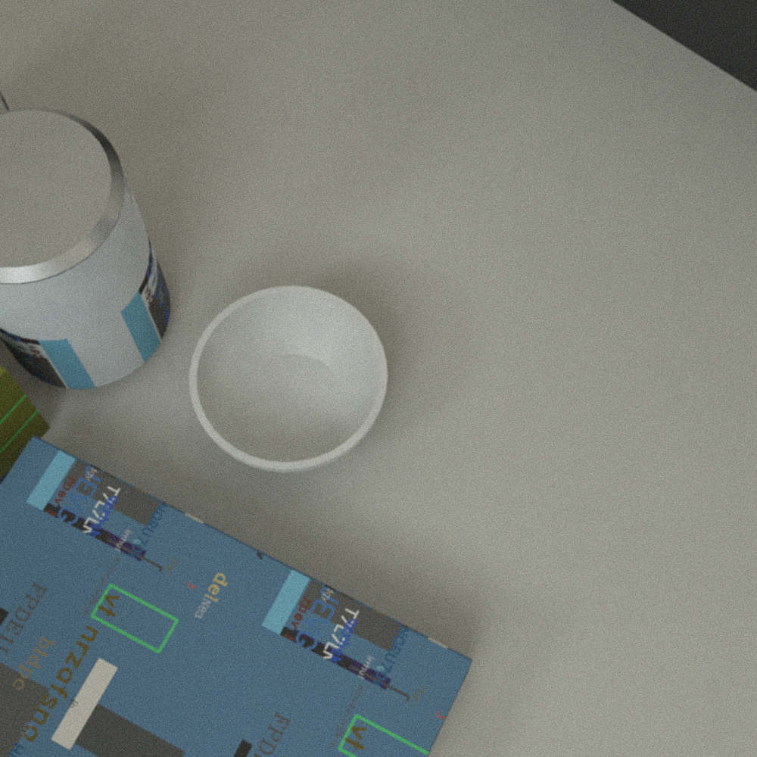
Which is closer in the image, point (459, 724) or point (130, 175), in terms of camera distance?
point (459, 724)

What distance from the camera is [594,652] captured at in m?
0.487

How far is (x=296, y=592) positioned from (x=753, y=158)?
0.298m

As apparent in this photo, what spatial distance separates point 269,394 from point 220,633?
11.2 cm

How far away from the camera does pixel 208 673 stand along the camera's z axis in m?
0.453

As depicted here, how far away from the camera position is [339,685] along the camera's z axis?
0.451 metres

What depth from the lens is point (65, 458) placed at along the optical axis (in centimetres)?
48.5

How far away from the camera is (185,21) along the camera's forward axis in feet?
1.986

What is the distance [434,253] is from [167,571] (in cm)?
19.0

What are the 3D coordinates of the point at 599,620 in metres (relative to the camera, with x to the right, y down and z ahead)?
(0.089, 0.097, 0.492)

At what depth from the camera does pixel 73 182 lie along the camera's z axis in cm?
44.3

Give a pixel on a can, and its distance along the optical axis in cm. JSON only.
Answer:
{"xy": [73, 255], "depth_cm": 43.4}

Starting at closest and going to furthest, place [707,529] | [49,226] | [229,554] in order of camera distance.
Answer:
[49,226]
[229,554]
[707,529]

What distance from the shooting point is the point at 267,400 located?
20.65 inches

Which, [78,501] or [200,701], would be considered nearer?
[200,701]

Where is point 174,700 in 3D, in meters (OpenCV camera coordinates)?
(-0.075, 0.119, 0.449)

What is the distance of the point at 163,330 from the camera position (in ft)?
1.746

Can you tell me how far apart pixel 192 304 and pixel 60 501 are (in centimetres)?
11.4
